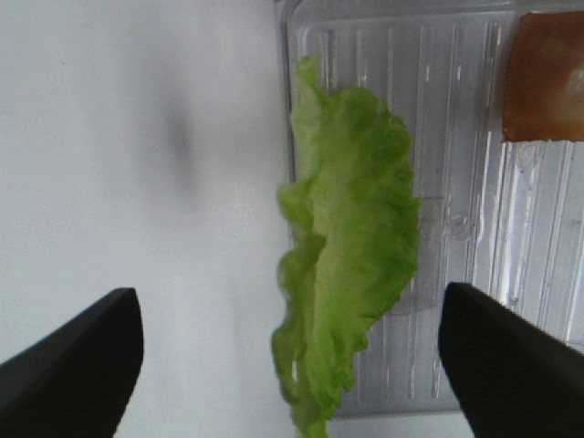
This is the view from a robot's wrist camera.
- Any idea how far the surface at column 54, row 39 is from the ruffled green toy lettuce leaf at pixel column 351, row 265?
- 13.1 centimetres
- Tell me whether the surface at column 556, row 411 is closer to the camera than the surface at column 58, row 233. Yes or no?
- Yes
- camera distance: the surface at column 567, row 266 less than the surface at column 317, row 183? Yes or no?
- No
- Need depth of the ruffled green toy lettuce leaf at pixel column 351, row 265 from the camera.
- 16.7 centimetres
